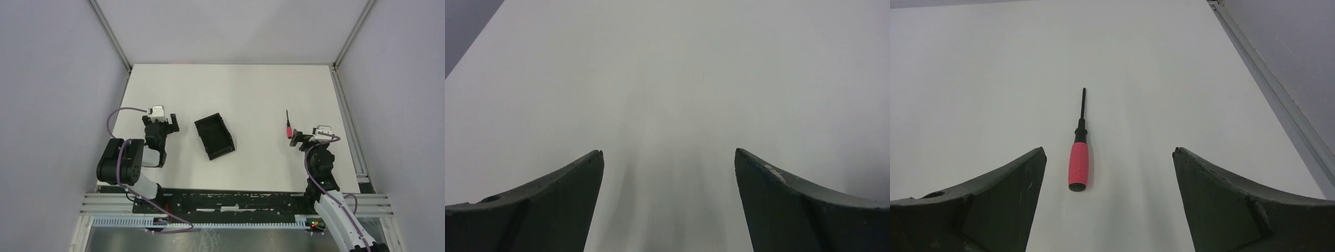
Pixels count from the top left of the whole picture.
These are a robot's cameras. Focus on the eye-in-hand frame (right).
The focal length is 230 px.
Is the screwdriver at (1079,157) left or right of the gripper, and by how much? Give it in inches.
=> Left: 1.3 in.
